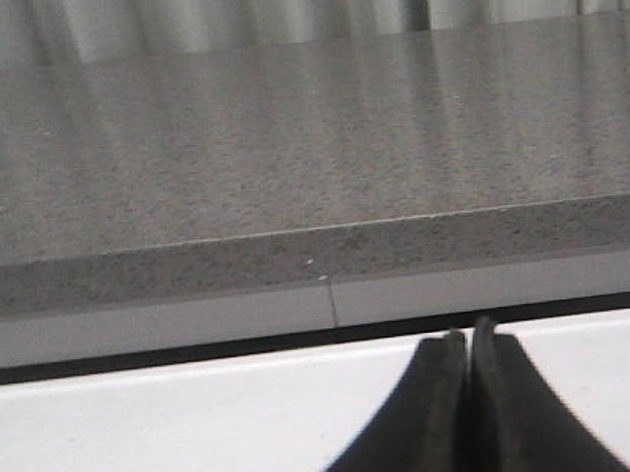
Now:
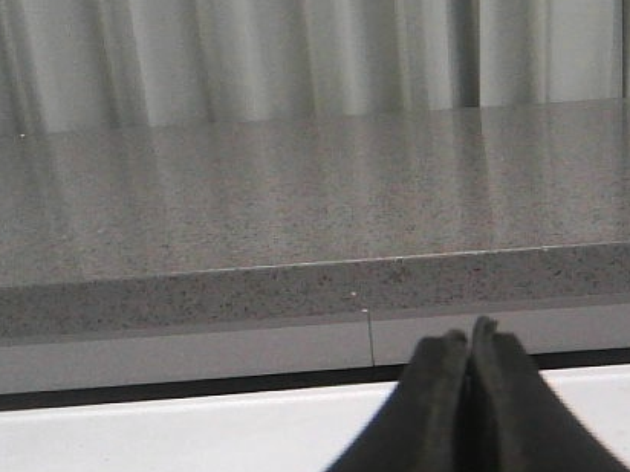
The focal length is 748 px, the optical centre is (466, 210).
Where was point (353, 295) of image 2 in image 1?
[310, 263]
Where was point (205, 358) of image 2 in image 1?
[162, 331]
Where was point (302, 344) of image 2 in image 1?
[261, 313]
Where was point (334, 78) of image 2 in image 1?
[275, 3]
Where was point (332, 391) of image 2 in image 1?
[296, 357]
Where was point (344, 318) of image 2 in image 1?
[303, 285]
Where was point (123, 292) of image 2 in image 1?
[68, 273]
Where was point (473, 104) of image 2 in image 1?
[423, 27]
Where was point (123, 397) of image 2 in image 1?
[80, 374]
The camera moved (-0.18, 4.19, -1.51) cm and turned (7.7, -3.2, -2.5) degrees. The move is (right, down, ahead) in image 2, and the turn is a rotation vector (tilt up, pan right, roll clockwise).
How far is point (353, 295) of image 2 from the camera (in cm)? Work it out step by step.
In image 1: (310, 263)
Lens distortion: small
Corrected for the turn = (310, 263) rotated by (-7.7, 3.2, 2.5) degrees = (346, 358)
Parallax in y = 358 - 295 = 63 px
Pixels from centre = 358 - 210 = 148 px
Depth = (focal length * move down - pixels from centre * move ahead) / parallax = (748 * 4.19 - 148 * (-1.51)) / 63 = (3134.12 - (-223.48)) / 63 = 3357.6 / 63 = 53.3 cm
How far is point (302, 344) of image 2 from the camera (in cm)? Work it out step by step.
In image 1: (261, 313)
Lens distortion: small
Corrected for the turn = (261, 313) rotated by (-7.7, 3.2, 2.5) degrees = (294, 407)
Parallax in y = 407 - 344 = 63 px
Pixels from centre = 407 - 210 = 197 px
Depth = (focal length * move down - pixels from centre * move ahead) / parallax = (748 * 4.19 - 197 * (-1.51)) / 63 = (3134.12 - (-297.47)) / 63 = 3431.59 / 63 = 54.5 cm
